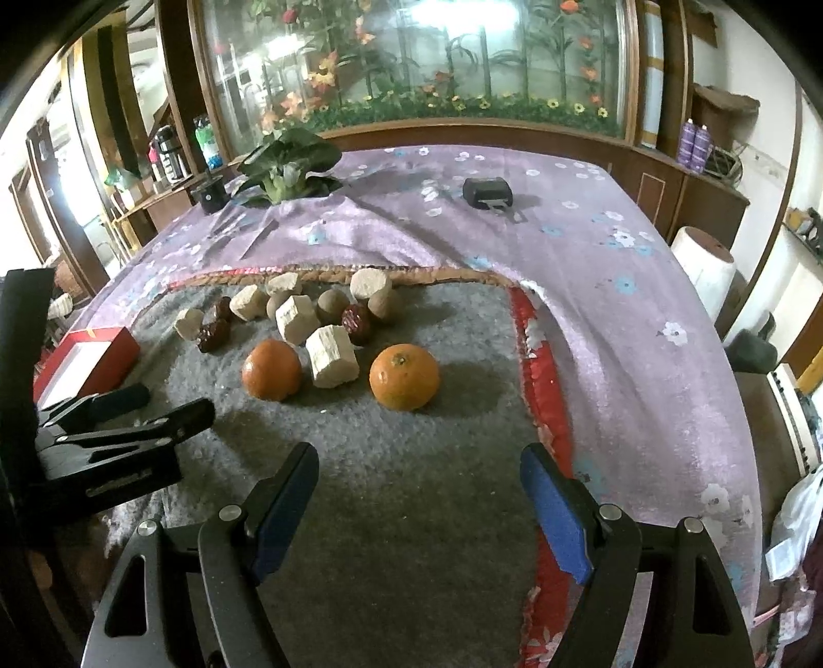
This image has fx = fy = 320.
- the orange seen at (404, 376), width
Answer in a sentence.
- The true width of the orange seen at (404, 376) is 33 mm.
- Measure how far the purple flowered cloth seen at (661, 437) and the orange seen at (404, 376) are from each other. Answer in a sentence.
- In the real scene, the purple flowered cloth seen at (661, 437) and the orange seen at (404, 376) are separated by 144 mm, point to point.
